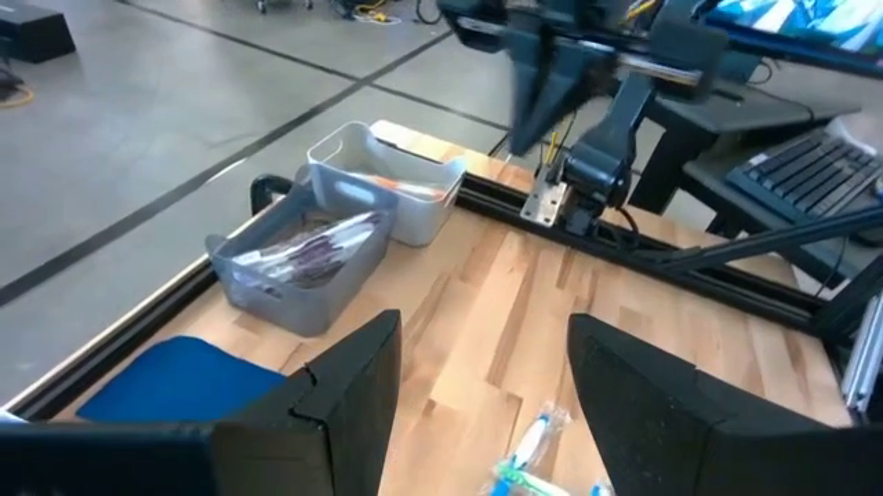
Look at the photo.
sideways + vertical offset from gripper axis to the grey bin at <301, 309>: Left by 0.150 meters and down by 0.143 meters
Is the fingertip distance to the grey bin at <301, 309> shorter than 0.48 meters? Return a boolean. True
